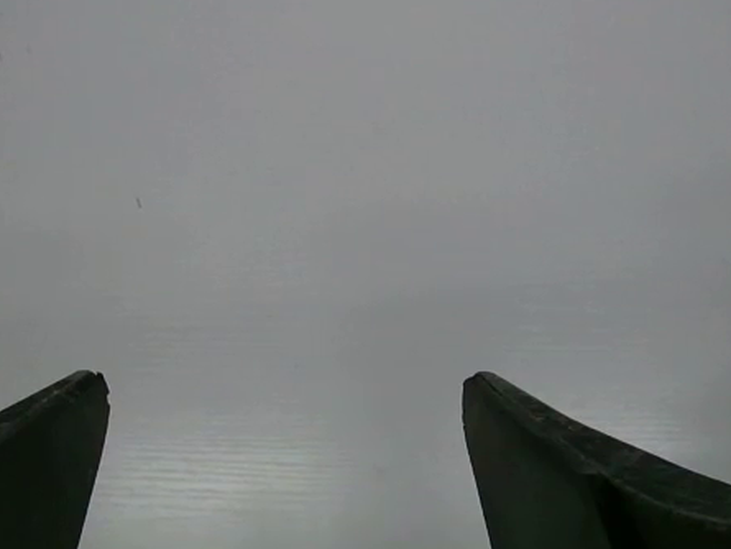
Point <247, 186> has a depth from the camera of 0.37 m.
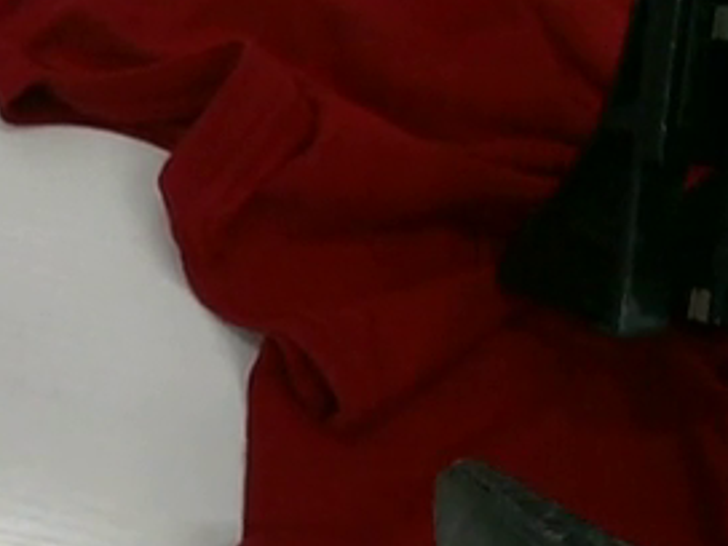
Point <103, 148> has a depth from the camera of 0.40 m.
